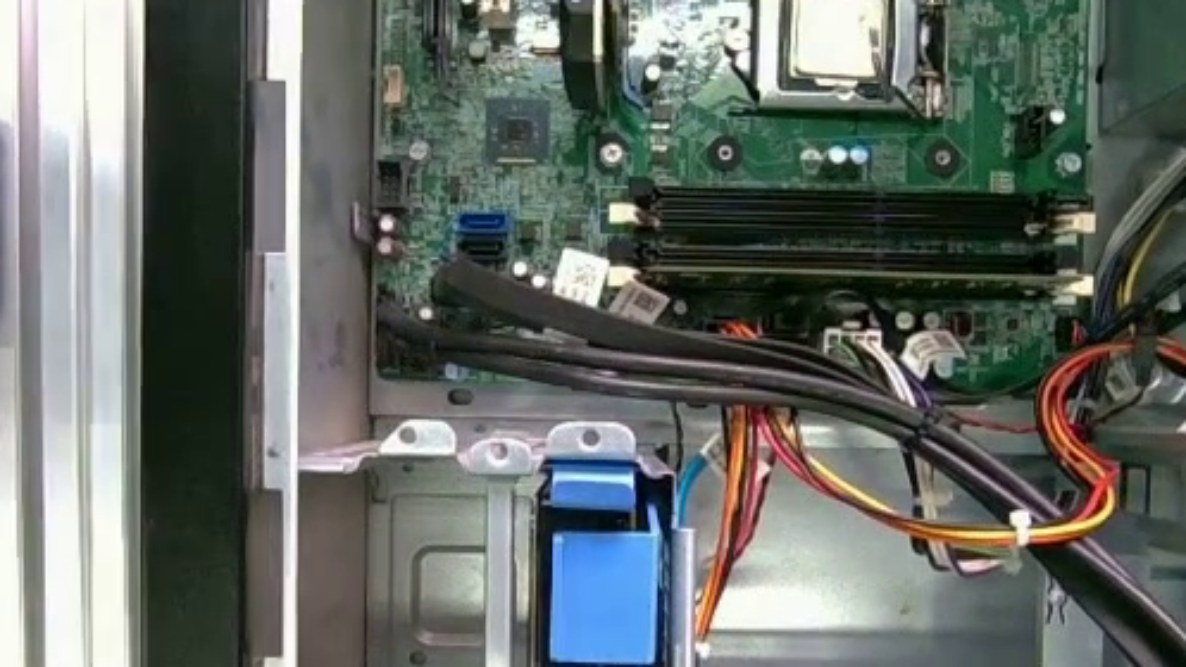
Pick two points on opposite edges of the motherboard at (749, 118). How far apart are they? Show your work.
Physical size ≈ 24.4 cm
Edges: (378, 116), (1087, 121)
Size in pixels = √((1087 - 378)² + (121 - 116)²) = 709 px
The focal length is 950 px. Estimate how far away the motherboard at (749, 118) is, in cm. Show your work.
Depth = focal length × physical size / size in pixels = 950 × 24.4 / 709 = 32.7 cm
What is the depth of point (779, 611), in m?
0.34
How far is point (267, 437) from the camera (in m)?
0.17
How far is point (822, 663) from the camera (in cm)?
34.3
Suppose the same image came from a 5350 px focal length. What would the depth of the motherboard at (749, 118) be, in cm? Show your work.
Depth = focal length × physical size / size in pixels = 5350 × 24.4 / 709 = 184.1 cm
